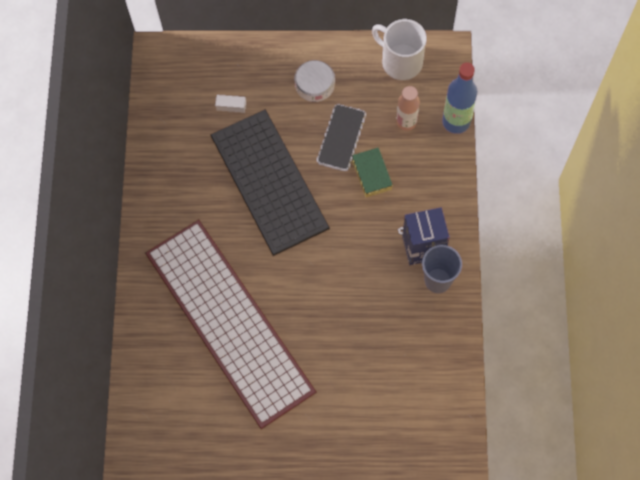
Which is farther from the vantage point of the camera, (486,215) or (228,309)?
(486,215)

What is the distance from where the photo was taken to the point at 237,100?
2546 millimetres

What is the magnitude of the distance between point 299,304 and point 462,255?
13.60 inches

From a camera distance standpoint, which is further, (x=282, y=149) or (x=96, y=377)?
(x=282, y=149)

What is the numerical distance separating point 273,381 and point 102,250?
0.415 m

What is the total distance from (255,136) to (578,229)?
3.380ft

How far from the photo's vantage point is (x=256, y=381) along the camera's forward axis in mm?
2348

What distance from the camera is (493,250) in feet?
11.039

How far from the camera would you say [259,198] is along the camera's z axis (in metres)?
2.481

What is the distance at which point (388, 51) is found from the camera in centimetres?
249.9

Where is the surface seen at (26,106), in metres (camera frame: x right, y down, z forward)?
(-0.861, -0.392, 3.540)

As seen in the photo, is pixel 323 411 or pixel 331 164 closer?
pixel 323 411

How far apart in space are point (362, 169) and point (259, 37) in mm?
393

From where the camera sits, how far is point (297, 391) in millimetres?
2340

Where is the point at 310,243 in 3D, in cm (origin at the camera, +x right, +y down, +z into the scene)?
(-1.9, 0.7, 246.1)

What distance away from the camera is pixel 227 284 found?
2.419 meters

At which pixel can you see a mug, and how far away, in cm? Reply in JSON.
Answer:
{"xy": [402, 48], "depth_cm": 260.3}

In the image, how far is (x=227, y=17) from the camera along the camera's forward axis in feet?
10.213
